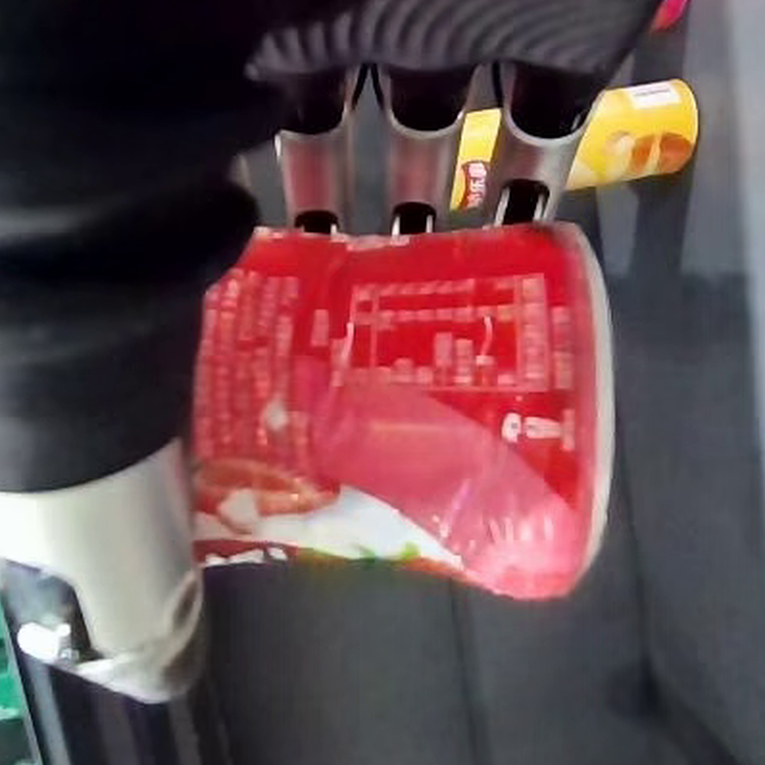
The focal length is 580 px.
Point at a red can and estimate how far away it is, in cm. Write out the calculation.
Pixel: (402, 393)
Edges: (403, 239), (403, 558)
Size in the image = 558 - 239 = 319 px
Real size ≈ 5.4 cm
Distance from the camera = focal length × real size / size in the image = 580 × 5.4 / 319 = 9.8 cm
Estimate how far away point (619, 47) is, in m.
0.077
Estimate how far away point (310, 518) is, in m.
0.094
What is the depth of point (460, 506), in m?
0.091
